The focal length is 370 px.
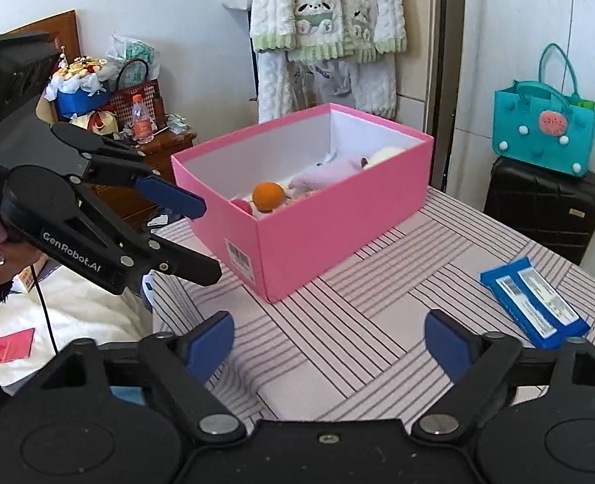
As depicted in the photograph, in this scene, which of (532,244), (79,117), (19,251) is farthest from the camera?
(79,117)

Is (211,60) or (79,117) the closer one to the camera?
(79,117)

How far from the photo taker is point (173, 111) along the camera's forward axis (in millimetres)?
1526

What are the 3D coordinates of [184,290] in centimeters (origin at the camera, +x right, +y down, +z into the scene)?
(-13.1, 5.6, 41.5)

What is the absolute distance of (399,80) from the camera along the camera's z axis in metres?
1.35

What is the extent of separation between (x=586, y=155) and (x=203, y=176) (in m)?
0.94

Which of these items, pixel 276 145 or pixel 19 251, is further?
pixel 276 145

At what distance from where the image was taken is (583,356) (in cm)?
6.7

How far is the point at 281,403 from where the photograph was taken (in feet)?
0.97

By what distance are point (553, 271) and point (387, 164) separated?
258 millimetres

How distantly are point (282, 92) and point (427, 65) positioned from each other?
1.868ft

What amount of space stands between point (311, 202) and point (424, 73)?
1.18 meters

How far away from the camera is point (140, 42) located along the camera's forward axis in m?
1.21

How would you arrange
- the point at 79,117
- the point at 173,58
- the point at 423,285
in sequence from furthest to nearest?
the point at 173,58, the point at 79,117, the point at 423,285

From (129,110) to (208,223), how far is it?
1071 millimetres

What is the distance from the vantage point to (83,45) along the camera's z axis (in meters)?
1.13

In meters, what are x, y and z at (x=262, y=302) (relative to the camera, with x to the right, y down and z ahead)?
(-0.038, 0.064, 0.396)

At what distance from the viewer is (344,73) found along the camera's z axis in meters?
1.49

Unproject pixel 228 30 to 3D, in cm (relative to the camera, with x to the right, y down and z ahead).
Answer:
(-33.1, -95.0, 147.4)

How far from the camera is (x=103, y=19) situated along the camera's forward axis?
112.6cm

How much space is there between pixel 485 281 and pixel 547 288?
8.0 centimetres

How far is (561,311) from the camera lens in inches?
12.89

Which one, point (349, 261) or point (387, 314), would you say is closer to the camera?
point (387, 314)
